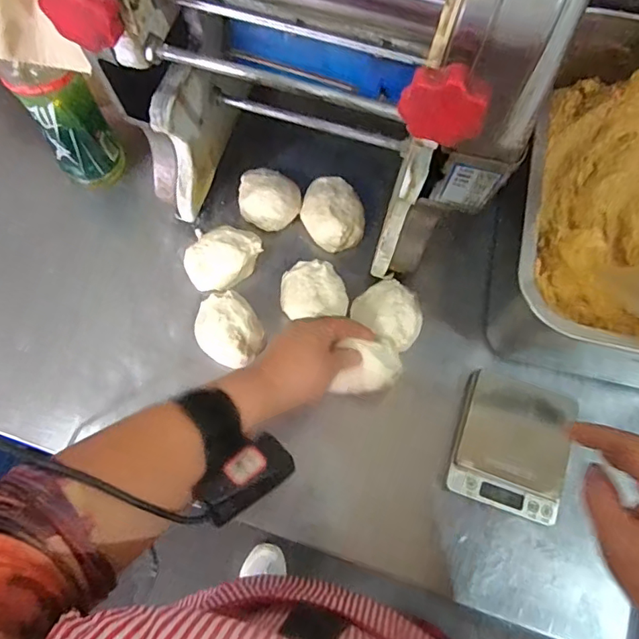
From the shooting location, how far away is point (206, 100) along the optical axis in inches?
19.31

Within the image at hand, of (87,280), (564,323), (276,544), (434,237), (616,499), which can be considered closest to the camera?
(616,499)

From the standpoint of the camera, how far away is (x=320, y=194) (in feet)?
1.905

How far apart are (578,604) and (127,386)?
0.479 m

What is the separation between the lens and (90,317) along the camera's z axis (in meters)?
0.558

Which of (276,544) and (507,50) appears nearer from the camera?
(507,50)

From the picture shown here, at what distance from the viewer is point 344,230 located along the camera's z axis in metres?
0.570

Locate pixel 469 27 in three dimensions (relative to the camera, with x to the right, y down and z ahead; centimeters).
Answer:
(7.4, -14.4, 26.8)

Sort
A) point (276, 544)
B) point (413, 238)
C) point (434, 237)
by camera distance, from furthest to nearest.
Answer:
point (276, 544) > point (434, 237) > point (413, 238)

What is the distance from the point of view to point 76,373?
1.747 ft

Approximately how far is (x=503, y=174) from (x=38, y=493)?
35.6 centimetres

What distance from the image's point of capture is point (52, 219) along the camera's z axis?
1.924ft

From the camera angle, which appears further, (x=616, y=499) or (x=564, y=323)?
(x=564, y=323)

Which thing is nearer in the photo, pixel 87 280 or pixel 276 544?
pixel 87 280

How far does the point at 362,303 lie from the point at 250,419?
0.199m

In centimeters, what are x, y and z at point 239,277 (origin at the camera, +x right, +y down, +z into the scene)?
(-8.7, -4.5, 56.3)

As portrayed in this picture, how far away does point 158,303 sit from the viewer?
56.6 centimetres

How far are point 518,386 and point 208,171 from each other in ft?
1.264

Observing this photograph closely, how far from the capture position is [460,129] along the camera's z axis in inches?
11.30

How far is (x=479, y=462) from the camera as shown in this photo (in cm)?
50.9

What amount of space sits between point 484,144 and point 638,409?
1.187 feet

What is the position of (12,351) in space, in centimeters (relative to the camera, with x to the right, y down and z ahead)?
(-32.0, 3.3, 52.9)

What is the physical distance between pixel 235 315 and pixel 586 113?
0.413 meters
